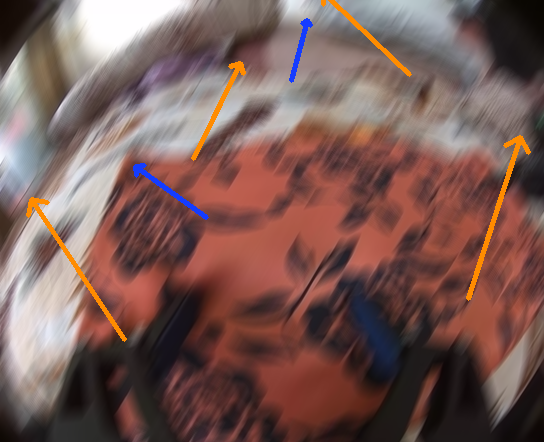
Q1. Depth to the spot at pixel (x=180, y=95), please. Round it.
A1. 37 cm.

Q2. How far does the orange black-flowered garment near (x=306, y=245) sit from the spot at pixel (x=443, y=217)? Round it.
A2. 12 cm.

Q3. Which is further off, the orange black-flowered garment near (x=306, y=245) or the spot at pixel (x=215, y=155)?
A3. The spot at pixel (x=215, y=155).

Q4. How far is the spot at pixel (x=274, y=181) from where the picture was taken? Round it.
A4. 15 cm.

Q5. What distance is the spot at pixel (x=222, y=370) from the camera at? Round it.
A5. 8 cm.

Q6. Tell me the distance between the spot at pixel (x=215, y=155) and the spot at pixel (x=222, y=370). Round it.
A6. 18 cm.

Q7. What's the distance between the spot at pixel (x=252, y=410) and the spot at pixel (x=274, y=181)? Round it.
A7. 15 cm.

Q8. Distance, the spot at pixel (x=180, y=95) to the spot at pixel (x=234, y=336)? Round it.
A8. 50 cm.

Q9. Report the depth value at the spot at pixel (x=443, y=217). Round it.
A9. 13 cm.

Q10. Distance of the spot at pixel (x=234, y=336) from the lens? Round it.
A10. 9 cm.

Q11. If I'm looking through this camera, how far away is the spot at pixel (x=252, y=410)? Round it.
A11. 7 cm.

